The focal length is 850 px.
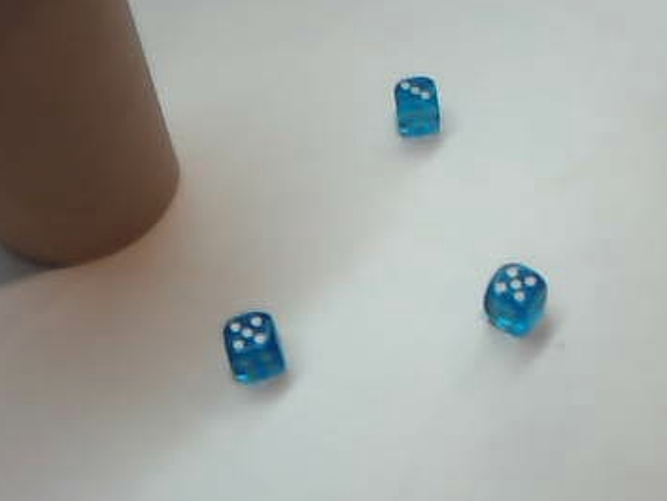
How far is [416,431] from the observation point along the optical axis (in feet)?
0.616

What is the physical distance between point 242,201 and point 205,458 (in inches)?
2.96

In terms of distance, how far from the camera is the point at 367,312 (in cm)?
20.9

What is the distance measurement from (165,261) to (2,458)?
6.1 cm

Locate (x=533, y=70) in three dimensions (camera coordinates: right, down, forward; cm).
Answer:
(5.9, -5.3, 25.2)

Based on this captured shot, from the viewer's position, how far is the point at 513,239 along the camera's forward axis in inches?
8.50

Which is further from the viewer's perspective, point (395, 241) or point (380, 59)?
point (380, 59)

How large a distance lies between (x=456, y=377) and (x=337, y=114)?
95 mm

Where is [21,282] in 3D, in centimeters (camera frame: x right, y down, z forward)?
(-8.0, 0.9, 23.4)

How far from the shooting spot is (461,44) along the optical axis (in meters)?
0.264

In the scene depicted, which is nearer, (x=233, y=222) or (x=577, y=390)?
(x=577, y=390)

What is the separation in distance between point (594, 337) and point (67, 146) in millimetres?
128

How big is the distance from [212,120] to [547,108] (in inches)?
3.83

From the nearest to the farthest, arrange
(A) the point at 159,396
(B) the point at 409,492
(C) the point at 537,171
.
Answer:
(B) the point at 409,492
(A) the point at 159,396
(C) the point at 537,171

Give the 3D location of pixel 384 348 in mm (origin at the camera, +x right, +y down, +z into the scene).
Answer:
(12, 23, 202)

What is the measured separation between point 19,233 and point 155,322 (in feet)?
0.132

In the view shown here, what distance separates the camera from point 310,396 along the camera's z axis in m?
0.198

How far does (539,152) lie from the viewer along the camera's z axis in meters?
0.232

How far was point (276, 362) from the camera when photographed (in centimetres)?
20.0

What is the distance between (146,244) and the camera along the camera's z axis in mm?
235

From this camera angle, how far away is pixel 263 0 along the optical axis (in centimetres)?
29.1

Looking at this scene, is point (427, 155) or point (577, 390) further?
point (427, 155)

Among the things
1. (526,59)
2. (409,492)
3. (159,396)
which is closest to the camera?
(409,492)
